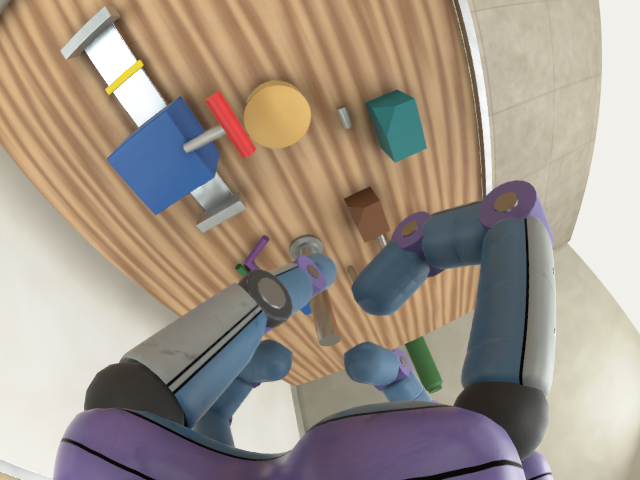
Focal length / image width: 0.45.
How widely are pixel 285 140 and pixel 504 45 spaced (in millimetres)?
1505

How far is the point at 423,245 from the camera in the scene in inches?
4.00

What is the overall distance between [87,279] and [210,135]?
759mm

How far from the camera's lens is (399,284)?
0.105 m

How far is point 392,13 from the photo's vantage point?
32.7 cm

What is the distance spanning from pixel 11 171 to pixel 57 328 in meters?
0.485

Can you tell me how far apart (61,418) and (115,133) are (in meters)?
0.666

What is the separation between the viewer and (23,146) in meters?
0.298

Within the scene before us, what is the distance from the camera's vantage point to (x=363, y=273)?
0.370 feet

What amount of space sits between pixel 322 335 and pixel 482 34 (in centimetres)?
152.5

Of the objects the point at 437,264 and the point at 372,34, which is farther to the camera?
the point at 372,34

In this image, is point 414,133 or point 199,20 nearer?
point 199,20

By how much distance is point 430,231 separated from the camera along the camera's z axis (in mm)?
99

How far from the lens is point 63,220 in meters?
0.663

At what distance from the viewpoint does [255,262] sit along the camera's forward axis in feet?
1.943

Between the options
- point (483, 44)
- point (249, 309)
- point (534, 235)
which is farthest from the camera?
point (483, 44)

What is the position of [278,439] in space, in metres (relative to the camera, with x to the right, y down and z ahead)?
(-0.215, 1.035, 1.244)

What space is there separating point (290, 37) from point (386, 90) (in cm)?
17.2

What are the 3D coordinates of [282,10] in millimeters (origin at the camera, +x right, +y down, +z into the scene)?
(-51, -311, 304)

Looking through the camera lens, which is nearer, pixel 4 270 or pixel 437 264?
pixel 437 264

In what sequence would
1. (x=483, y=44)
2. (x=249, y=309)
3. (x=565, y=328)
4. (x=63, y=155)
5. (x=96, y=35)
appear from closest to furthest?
(x=249, y=309) < (x=96, y=35) < (x=63, y=155) < (x=483, y=44) < (x=565, y=328)

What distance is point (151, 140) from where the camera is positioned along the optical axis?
29.7cm

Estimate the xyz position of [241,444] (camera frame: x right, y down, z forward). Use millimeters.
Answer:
(-332, 865, 980)
